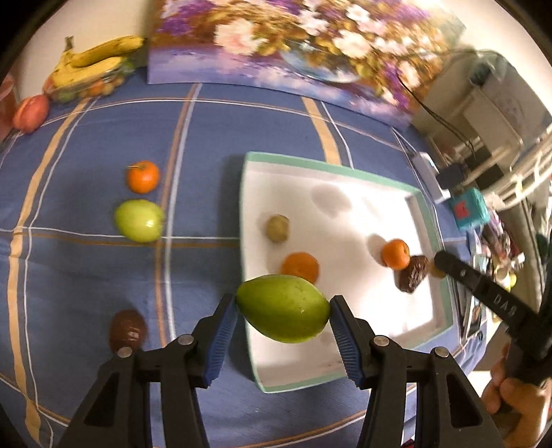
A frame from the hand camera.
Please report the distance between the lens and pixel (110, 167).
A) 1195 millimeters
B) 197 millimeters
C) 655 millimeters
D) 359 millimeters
B

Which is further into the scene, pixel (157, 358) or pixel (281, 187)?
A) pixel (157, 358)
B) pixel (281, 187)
B

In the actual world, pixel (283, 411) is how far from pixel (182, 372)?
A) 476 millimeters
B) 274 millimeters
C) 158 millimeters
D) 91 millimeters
C

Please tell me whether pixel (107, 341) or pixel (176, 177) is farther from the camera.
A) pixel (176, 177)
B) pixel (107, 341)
A

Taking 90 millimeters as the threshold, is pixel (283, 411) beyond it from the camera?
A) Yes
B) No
A

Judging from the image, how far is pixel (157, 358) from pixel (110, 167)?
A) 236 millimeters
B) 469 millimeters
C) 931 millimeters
A

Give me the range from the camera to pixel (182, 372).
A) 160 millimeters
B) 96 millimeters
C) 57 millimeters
C

